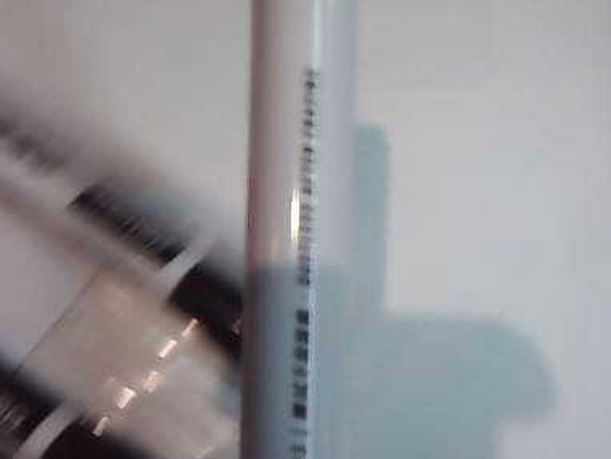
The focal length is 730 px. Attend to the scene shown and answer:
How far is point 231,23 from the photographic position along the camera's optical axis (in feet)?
0.73

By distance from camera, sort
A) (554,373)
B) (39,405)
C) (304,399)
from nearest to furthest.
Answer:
(304,399) < (39,405) < (554,373)

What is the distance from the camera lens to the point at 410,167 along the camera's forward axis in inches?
8.37

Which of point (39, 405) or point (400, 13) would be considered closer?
point (39, 405)

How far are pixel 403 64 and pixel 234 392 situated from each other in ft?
0.36

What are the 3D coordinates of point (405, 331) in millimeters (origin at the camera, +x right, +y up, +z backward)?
(28, -28, -200)

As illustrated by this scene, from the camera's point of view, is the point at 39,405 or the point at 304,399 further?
the point at 39,405

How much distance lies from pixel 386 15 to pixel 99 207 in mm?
105

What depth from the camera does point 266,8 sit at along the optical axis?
0.321 ft

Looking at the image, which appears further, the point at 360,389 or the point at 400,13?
the point at 400,13

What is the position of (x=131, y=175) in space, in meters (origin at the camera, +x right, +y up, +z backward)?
(-0.045, 0.014, -0.194)

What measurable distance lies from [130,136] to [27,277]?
0.155 feet

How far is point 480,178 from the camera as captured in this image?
0.698ft

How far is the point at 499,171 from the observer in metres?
0.21

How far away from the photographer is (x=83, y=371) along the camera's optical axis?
19.1 cm

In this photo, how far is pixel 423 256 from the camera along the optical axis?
0.675ft

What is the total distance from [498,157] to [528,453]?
8.5 centimetres

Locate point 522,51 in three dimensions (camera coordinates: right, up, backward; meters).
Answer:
(0.068, 0.056, -0.225)

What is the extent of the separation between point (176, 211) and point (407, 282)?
66 millimetres

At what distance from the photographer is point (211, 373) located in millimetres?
191

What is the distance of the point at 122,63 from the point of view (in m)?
0.22

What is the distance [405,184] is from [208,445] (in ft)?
0.29

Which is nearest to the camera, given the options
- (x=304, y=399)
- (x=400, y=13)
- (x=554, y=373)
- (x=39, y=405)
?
(x=304, y=399)
